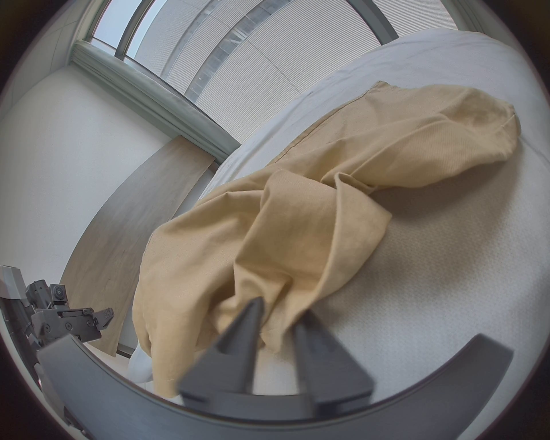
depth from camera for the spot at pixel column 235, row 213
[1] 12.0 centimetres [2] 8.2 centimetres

1

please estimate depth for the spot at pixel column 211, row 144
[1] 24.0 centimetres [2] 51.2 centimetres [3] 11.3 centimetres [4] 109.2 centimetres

4

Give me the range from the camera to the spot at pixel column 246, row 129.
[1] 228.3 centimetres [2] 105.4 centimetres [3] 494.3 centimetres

2

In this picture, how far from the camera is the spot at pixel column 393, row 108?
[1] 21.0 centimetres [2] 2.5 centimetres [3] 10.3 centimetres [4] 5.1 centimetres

3

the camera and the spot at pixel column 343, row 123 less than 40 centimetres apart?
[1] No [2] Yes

2

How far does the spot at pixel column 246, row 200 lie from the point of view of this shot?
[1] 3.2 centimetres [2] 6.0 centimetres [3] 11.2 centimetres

3

